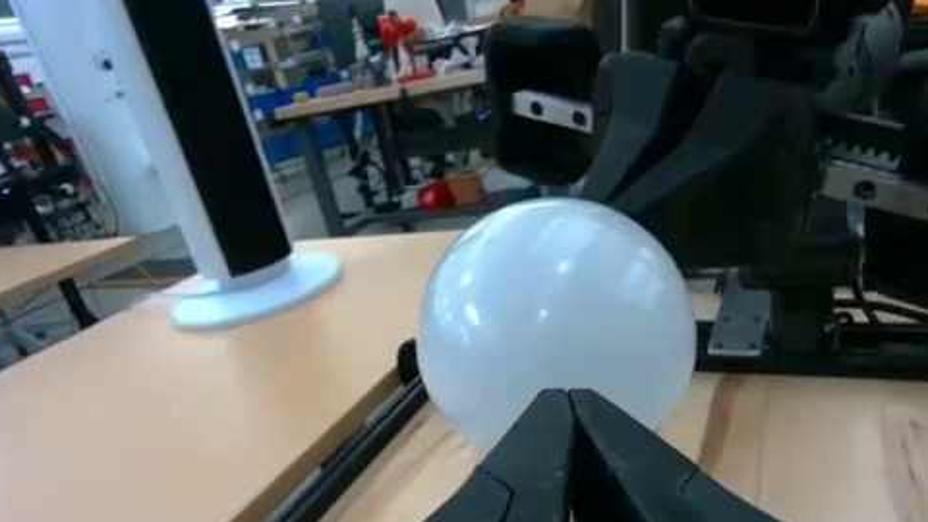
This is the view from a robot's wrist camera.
The gripper is lined up with the lightbulb once it moves 0.2 centimetres to the left and 1.3 centimetres up.
The approach depth from the fingertips to the lightbulb is about 2.1 centimetres.
